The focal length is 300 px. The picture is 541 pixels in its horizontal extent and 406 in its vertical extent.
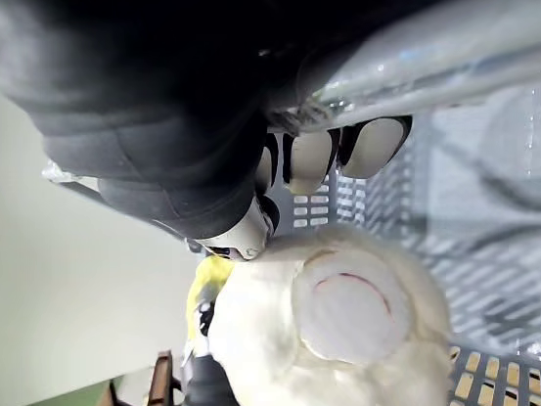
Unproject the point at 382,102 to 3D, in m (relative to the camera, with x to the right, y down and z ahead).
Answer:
(0.022, -0.020, 0.063)

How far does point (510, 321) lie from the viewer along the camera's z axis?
0.892 feet

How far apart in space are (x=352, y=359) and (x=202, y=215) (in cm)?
7.0

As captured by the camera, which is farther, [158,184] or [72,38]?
[158,184]

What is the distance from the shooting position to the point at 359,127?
0.093 meters

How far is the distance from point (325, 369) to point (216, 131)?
8.4 centimetres

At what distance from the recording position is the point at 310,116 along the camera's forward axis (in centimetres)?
7.1

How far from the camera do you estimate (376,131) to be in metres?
0.094

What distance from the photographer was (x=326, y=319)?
0.324ft

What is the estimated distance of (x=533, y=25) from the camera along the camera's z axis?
4.6 centimetres

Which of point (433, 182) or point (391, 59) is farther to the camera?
point (433, 182)

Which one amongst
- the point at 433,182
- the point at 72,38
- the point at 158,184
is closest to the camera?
the point at 72,38

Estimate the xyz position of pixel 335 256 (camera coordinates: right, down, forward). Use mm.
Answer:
(23, 19, 106)

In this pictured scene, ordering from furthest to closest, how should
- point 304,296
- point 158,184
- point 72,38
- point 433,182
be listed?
point 433,182
point 304,296
point 158,184
point 72,38

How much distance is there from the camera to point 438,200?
1.034 feet

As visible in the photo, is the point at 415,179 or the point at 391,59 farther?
the point at 415,179

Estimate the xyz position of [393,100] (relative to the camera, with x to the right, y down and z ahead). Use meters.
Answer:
(0.024, -0.020, 0.062)

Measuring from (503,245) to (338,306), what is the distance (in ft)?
0.847

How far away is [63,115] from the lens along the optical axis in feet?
0.158

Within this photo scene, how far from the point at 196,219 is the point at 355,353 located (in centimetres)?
6.9

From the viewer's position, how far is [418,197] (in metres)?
0.329

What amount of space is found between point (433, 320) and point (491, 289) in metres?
0.233
